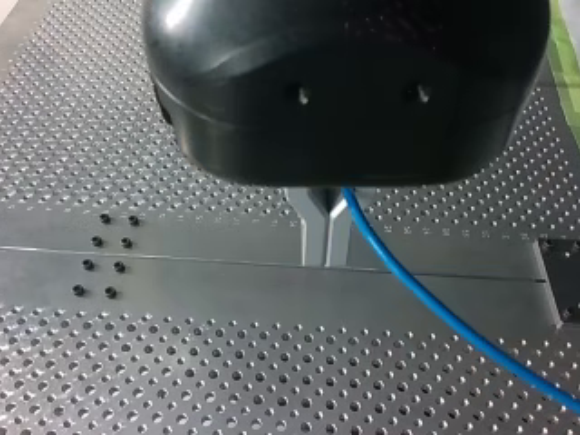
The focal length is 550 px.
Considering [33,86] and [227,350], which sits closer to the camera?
[227,350]

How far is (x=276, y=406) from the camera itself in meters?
0.447

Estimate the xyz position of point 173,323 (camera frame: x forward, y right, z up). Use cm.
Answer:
(49.6, -10.6, -9.6)

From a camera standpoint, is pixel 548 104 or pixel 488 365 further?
pixel 548 104

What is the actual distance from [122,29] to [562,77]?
2.047 ft

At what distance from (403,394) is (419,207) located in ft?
0.708

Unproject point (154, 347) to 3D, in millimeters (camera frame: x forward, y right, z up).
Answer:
(480, -119, -114)

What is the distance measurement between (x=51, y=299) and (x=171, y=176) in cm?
18.7

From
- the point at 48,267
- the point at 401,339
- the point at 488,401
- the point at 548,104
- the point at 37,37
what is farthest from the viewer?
the point at 37,37

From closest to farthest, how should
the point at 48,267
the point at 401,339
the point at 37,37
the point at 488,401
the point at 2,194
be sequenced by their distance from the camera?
1. the point at 488,401
2. the point at 401,339
3. the point at 48,267
4. the point at 2,194
5. the point at 37,37

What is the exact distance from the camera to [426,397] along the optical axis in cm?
45.6

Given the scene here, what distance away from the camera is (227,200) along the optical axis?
0.597m

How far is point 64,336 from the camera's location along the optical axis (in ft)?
1.589

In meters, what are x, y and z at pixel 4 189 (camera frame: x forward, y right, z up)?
(0.600, -0.312, 0.031)

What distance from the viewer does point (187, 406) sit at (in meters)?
0.445

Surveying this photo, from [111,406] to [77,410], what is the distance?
0.027 meters

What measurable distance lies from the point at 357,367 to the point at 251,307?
0.111 m

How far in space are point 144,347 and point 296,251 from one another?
17.3cm

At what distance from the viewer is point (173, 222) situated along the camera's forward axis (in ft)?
1.889

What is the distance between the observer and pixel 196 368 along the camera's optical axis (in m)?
0.467

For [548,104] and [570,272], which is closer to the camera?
[570,272]

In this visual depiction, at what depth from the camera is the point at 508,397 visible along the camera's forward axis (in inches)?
18.06

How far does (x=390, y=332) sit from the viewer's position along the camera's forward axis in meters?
0.495
